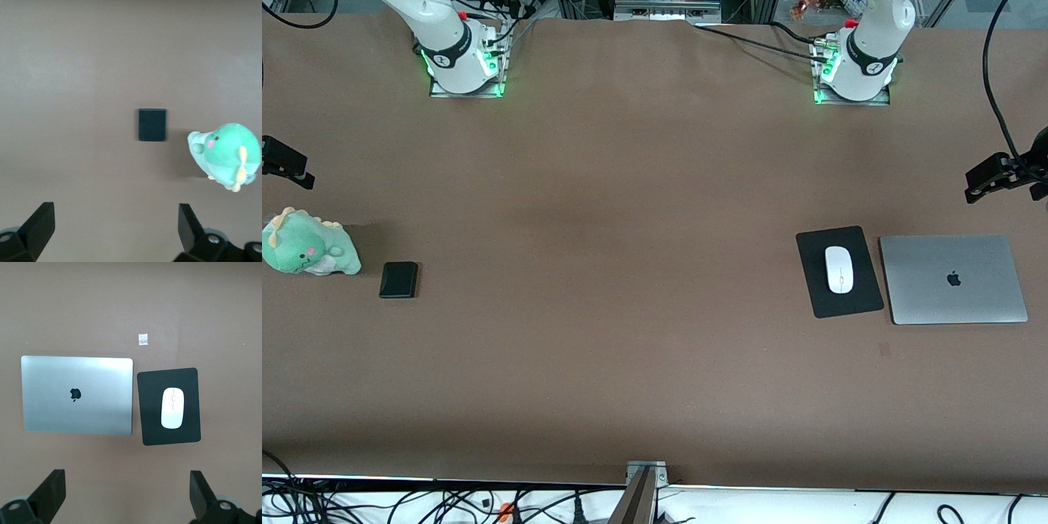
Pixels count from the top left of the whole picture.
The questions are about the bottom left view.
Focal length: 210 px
> What's the distance between the gripper's fingertips and the white mouse at (172,407)? [centimetres] Roughly is fine.
43 cm
